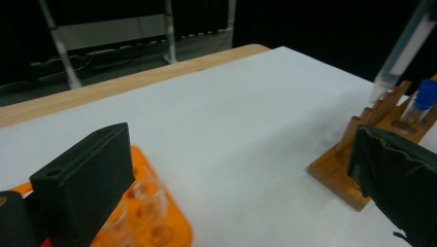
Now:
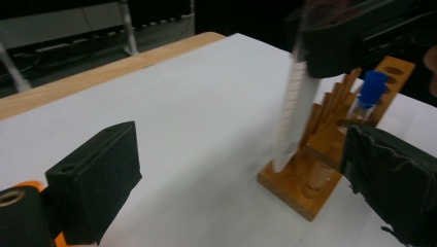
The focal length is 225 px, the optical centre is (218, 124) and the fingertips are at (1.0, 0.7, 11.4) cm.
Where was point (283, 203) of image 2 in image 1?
[332, 193]
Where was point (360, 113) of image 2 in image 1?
[413, 116]
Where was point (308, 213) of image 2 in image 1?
[357, 203]
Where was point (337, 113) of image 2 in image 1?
[390, 116]
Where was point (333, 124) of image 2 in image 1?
[387, 124]
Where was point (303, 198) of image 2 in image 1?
[353, 189]
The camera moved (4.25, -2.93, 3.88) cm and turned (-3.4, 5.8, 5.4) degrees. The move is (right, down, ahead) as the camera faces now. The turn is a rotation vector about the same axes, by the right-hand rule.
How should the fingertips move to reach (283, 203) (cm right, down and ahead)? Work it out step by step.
Same point in image 1: (332, 193)
Lens distortion: small
With the camera's turn undone = (332, 193) rotated by (3.4, -5.8, -5.4) degrees = (308, 167)
Parallax in y = 167 - 203 = -36 px
Pixels from centre = 167 - 124 = 43 px
Depth = (focal length * move down - pixels from centre * move ahead) / parallax = (225 * (-2.93) - 43 * 3.88) / (-36) = (-659.25 - 166.84) / (-36) = -826.09 / (-36) = 22.9 cm
Right of the camera = (x - centre x) * depth / focal length = (283 - 218) * 22.9 / 225 = 6.6 cm
Down from the camera = (y - centre y) * depth / focal length = (203 - 124) * 22.9 / 225 = 8.0 cm
Offset = (right, down, depth) - fingertips = (6.6, 8.0, 22.9) - (1.0, 0.7, 11.4) = (5.6, 7.3, 11.5) cm
Would closing now pinch that exact spot? no
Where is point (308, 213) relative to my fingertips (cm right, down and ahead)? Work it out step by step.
Same point in image 1: (357, 203)
Lens distortion: small
With the camera's turn undone = (357, 203) rotated by (3.4, -5.8, -5.4) degrees = (331, 173)
Parallax in y = 173 - 213 = -40 px
Pixels from centre = 173 - 124 = 49 px
Depth = (focal length * move down - pixels from centre * move ahead) / parallax = (225 * (-2.93) - 49 * 3.88) / (-40) = (-659.25 - 190.12) / (-40) = -849.37 / (-40) = 21.2 cm
Right of the camera: about 8.6 cm
Down from the camera: about 8.5 cm
Offset = (right, down, depth) - fingertips = (8.6, 8.5, 21.2) - (1.0, 0.7, 11.4) = (7.6, 7.8, 9.8) cm
Would closing now pinch that exact spot? no
